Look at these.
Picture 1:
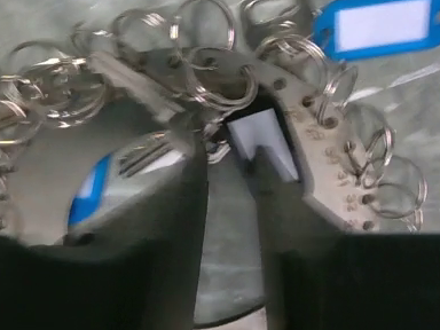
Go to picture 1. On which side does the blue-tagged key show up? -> right
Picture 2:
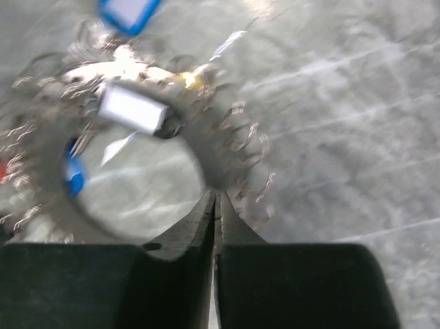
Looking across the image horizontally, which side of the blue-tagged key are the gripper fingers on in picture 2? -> right
